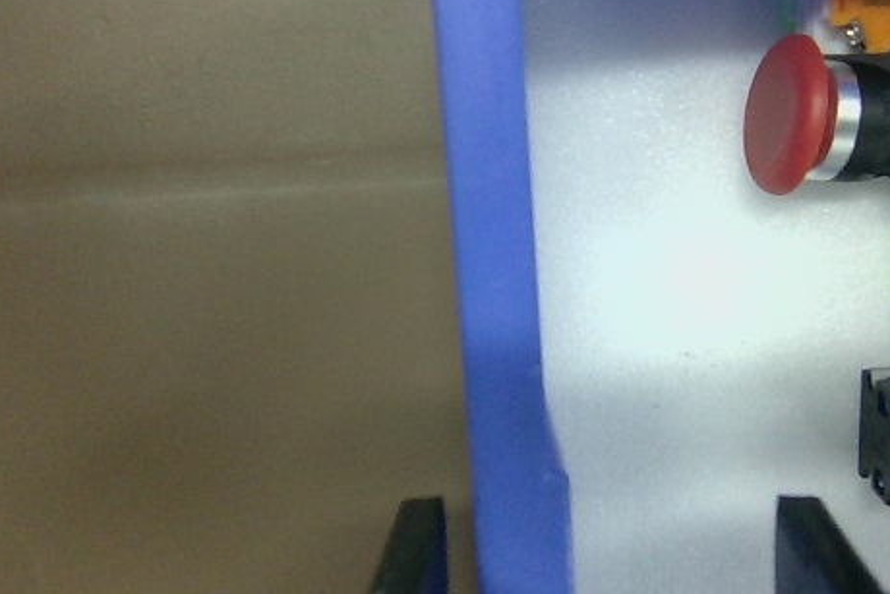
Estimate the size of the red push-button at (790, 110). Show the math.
Real size ≈ 3.9 cm
Edge pixels: (777, 194), (803, 36)
Size in the image = √((803 − 777)² + (194 − 36)²) = 160 px
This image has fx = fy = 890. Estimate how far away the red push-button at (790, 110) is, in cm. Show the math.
Distance = focal length × real size / size in the image = 890 × 3.9 / 160 = 21.7 cm
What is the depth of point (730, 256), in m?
0.248
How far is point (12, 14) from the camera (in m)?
0.221
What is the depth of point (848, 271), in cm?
25.2
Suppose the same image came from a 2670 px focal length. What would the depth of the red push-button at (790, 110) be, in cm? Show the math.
Distance = focal length × real size / size in the image = 2670 × 3.9 / 160 = 65.1 cm
